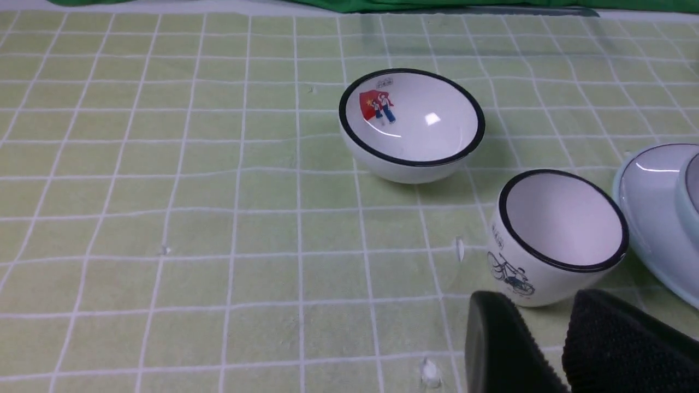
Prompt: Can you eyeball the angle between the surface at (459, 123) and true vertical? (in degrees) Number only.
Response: 28

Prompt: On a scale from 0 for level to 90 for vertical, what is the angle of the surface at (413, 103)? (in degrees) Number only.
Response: 62

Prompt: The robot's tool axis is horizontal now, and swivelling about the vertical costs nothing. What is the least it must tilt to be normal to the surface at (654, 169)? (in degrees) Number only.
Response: 69

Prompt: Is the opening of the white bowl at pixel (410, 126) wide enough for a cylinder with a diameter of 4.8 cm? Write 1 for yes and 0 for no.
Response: 1

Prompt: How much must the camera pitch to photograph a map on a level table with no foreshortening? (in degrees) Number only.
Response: 39

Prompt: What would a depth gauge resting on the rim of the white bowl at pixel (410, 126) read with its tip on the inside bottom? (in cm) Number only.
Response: 4.3

